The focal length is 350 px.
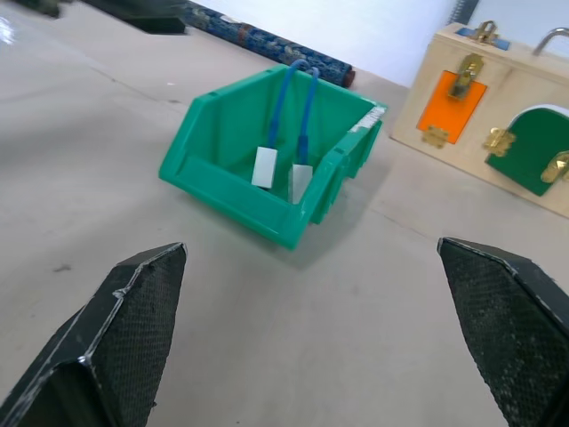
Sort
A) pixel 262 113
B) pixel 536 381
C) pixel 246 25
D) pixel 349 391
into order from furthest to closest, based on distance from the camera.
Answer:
pixel 246 25, pixel 262 113, pixel 349 391, pixel 536 381

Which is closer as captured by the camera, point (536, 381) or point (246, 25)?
point (536, 381)

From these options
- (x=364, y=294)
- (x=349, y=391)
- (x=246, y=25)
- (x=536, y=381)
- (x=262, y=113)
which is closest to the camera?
(x=536, y=381)

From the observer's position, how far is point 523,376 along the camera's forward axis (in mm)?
67

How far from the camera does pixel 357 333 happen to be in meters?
0.22

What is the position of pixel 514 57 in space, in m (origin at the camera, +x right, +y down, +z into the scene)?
(0.238, -0.162, 0.356)

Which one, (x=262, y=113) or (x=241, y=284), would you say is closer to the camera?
(x=241, y=284)

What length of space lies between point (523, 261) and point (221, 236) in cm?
21.1

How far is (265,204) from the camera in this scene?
240mm

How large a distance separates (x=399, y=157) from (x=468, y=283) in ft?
1.19

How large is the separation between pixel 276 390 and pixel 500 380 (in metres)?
0.13

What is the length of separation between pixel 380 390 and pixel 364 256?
0.11 m

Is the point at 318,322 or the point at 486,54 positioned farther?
the point at 486,54

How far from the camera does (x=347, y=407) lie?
0.18 meters

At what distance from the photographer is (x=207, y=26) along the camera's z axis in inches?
25.23

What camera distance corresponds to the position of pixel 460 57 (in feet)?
1.24

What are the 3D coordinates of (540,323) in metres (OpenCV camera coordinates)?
(0.046, 0.019, 0.062)

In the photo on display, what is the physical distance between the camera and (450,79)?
39.0cm

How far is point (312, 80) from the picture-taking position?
0.33 m

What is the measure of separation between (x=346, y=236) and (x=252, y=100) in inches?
5.50

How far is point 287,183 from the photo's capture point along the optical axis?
0.33 meters

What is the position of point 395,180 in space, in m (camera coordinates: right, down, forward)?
(0.122, -0.037, 0.379)

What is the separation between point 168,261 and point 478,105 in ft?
1.35
